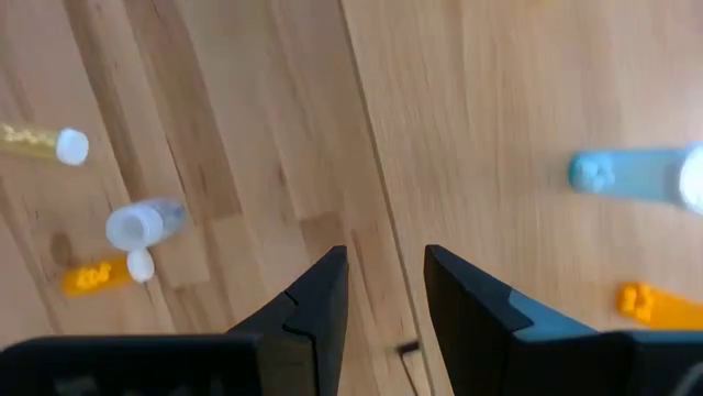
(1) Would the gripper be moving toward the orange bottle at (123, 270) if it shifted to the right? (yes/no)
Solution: no
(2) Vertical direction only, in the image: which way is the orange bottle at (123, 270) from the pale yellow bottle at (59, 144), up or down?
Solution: down
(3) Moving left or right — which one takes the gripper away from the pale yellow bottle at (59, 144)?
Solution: right
